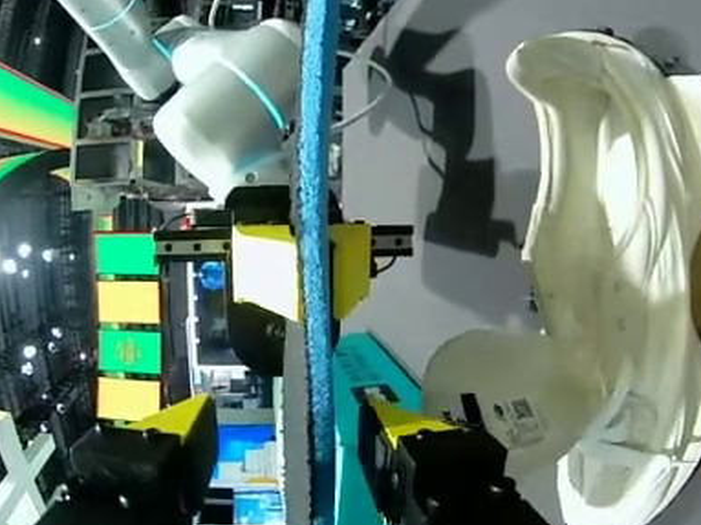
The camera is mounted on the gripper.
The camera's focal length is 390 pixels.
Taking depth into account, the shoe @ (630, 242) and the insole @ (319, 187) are 4.7 inches apart.
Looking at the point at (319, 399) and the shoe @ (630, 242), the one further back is the shoe @ (630, 242).
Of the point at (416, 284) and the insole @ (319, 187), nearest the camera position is the insole @ (319, 187).
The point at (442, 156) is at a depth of 18.4 inches.
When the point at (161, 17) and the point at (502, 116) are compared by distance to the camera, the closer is the point at (502, 116).
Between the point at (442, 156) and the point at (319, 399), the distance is 17.0 inches.
